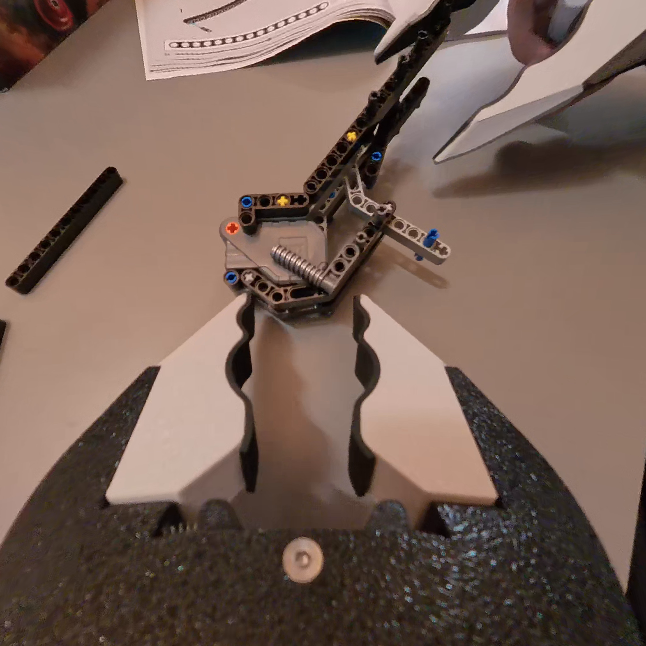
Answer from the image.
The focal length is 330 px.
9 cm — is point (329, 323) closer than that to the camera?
no
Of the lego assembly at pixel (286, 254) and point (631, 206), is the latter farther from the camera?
yes
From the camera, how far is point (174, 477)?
6.3 cm
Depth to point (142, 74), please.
23.3 cm
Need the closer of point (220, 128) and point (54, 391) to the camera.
point (54, 391)
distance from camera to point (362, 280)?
18.5 cm
